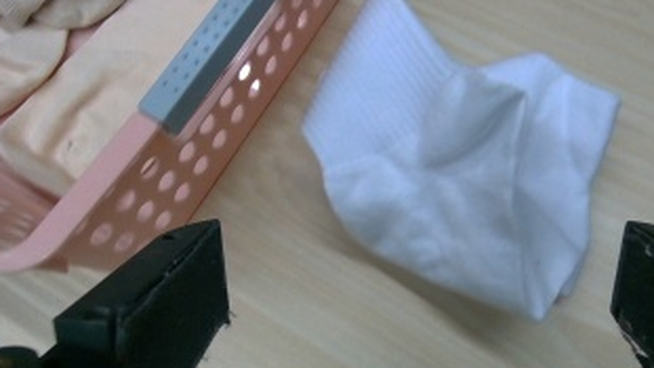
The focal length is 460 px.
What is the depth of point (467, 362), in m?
0.202
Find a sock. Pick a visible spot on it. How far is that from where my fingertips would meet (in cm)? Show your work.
Where the fingertips would meet: pixel (416, 238), depth ≈ 11.2 cm
Sock: pixel (472, 196), depth ≈ 17.3 cm
Forward = object depth - fingertip depth = 17.3 - 11.2 = 6.1 cm
Right of the fingertips ≈ 2.6 cm
Down from the fingertips ≈ -1.2 cm
Straight-line distance = sqrt(forward^2 + right^2 + down^2) = sqrt(6.1^2 + 2.6^2 + (-1.2)^2) = 6.7 cm
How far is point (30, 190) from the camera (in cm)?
23.1
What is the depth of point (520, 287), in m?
0.168
